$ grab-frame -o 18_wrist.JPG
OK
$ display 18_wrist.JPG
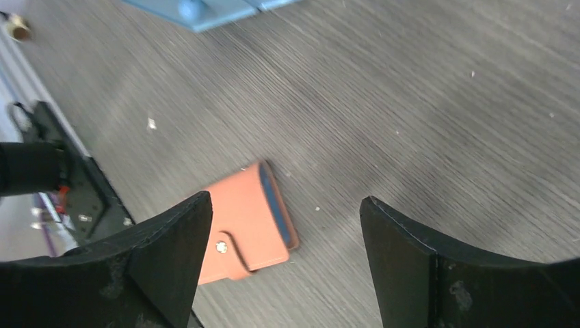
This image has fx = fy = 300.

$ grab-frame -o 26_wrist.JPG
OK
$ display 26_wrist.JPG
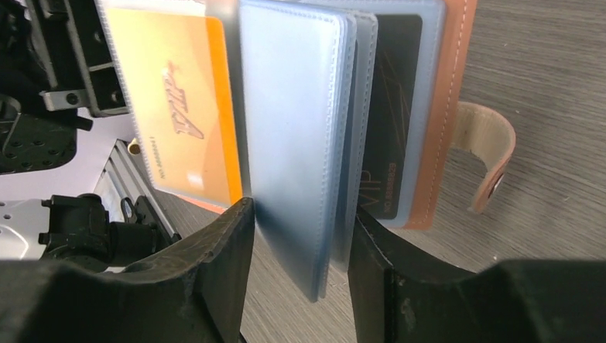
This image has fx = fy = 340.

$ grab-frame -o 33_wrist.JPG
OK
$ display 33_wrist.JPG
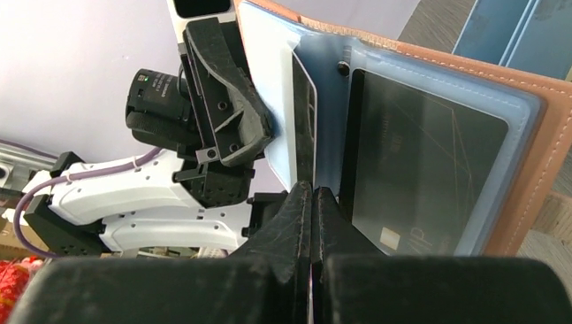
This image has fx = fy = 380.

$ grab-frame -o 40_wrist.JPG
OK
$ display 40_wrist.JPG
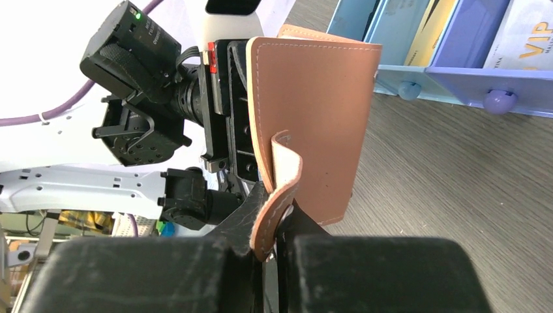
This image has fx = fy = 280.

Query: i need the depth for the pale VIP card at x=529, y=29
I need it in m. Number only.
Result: 0.208
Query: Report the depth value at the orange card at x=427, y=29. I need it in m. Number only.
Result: 0.278
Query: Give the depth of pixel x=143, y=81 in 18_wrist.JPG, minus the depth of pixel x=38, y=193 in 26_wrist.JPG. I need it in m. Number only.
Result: -0.347
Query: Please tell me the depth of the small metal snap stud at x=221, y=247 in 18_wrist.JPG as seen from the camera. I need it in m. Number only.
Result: 0.237
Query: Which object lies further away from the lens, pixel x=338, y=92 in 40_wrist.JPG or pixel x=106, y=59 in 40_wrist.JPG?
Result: pixel x=106, y=59 in 40_wrist.JPG
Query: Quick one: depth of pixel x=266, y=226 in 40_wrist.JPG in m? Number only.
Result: 0.082
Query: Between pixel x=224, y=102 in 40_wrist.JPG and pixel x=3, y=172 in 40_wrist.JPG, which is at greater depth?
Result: pixel x=3, y=172 in 40_wrist.JPG
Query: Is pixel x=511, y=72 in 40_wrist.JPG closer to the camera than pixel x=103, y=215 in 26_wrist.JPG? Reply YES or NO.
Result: YES
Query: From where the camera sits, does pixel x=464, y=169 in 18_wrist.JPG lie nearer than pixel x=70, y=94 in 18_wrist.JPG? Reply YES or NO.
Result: YES
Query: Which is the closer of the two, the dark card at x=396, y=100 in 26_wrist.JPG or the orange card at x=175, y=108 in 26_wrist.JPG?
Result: dark card
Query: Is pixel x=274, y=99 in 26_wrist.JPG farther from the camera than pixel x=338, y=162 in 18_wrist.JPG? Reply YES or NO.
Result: NO
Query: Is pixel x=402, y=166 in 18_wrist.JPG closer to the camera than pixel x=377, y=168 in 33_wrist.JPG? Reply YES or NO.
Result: NO
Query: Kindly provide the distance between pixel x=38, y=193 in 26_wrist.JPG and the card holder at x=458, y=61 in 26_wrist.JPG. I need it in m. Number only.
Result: 0.794
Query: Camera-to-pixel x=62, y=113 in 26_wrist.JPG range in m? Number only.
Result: 0.251
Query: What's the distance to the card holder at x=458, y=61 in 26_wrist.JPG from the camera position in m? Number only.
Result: 0.110
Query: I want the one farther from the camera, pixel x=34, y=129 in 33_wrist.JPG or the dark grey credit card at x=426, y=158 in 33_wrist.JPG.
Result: pixel x=34, y=129 in 33_wrist.JPG
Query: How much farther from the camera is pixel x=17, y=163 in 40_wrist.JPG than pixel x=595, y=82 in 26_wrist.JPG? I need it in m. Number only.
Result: 0.092
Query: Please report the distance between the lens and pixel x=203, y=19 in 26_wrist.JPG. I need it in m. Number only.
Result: 0.120
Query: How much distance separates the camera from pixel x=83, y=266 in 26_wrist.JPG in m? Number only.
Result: 0.394
